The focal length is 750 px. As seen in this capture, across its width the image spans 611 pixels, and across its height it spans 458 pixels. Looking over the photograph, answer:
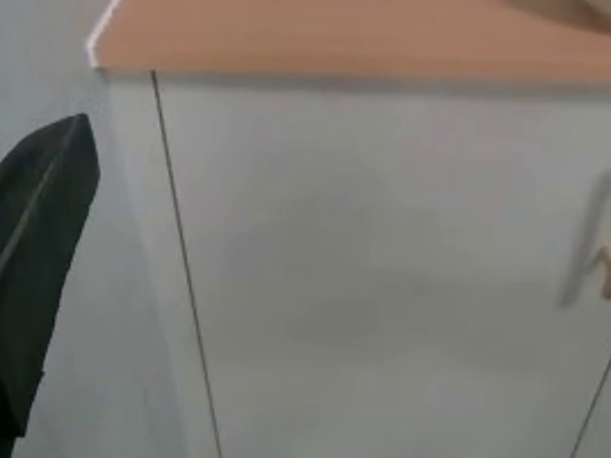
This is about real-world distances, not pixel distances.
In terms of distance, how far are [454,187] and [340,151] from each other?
0.09 metres

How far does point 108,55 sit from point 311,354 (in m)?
0.32

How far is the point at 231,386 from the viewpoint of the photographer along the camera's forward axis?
27.34 inches

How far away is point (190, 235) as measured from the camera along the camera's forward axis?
0.57m

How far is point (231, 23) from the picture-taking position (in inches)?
19.16

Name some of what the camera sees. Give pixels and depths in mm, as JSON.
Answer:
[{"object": "white cabinet door", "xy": [388, 297], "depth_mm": 597}]

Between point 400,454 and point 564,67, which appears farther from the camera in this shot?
point 400,454

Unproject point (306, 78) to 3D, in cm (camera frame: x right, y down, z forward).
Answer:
(0.1, -9.5, 46.3)

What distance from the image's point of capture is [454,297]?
591 millimetres

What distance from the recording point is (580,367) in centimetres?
64.2

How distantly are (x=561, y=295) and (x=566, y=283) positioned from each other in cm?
1.3

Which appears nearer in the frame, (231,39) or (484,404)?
(231,39)

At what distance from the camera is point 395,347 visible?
640 millimetres

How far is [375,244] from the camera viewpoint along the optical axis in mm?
558

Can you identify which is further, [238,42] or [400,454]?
[400,454]

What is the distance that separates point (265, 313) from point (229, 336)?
0.05 m

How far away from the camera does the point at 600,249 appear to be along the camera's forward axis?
0.55m

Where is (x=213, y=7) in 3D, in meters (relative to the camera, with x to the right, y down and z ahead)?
(-0.062, -0.151, 0.500)
